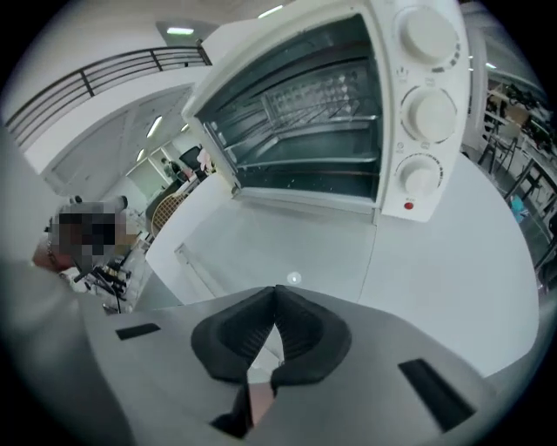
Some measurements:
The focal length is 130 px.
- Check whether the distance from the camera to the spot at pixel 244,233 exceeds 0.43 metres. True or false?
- false
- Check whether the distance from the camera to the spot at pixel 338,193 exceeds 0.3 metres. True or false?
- false
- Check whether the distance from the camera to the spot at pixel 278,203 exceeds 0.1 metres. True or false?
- true
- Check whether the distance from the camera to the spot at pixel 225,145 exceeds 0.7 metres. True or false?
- false
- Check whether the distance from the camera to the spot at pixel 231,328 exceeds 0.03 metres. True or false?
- true
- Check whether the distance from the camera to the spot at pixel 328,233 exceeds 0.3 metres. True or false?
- false
